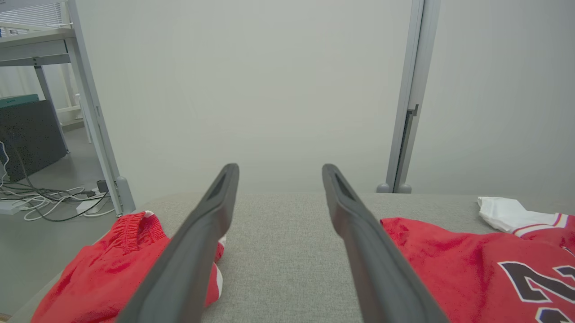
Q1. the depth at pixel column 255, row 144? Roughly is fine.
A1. Around 29 in

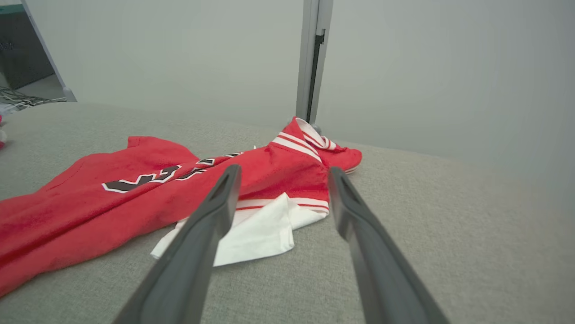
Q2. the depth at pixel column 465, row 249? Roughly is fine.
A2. Around 9 in

